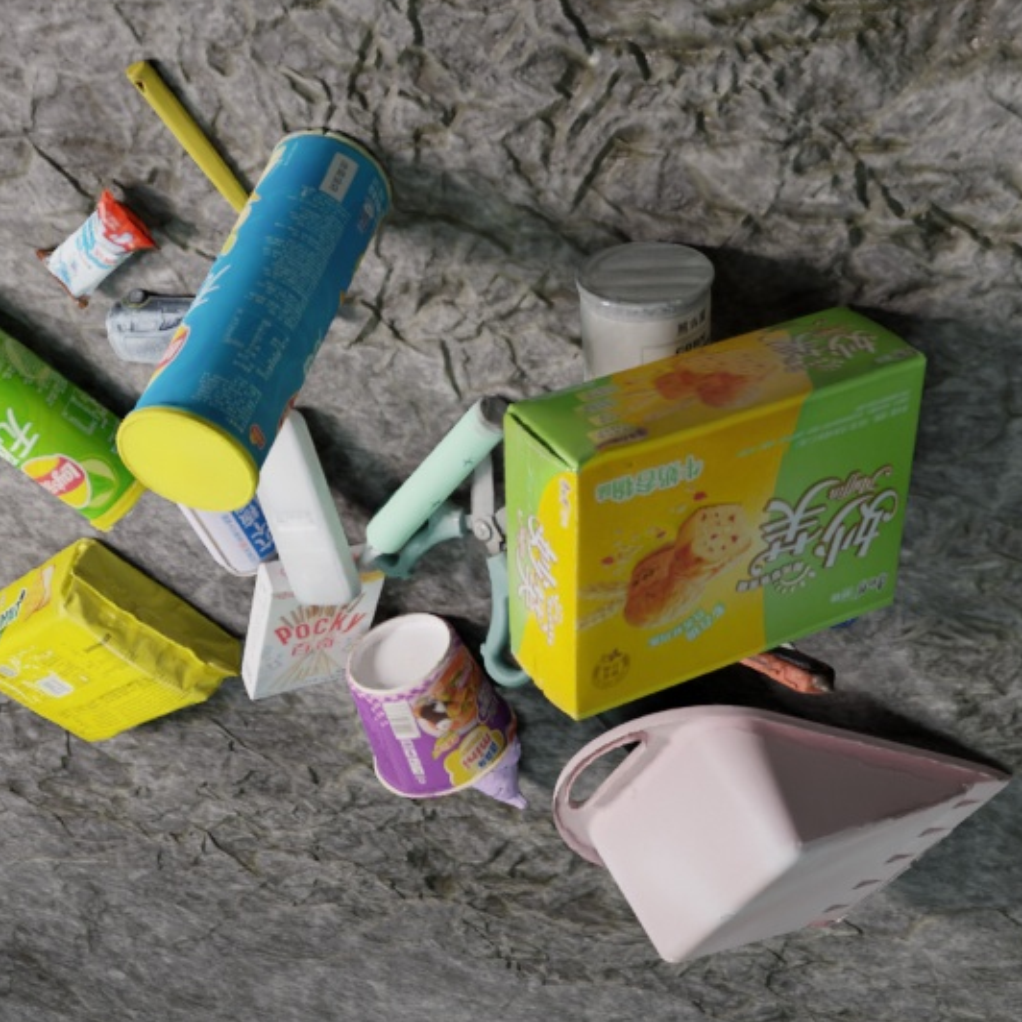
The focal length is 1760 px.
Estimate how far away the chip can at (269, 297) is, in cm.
89.9
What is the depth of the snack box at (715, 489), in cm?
90.2
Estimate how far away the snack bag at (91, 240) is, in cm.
104.4
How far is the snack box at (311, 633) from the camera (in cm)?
126.6
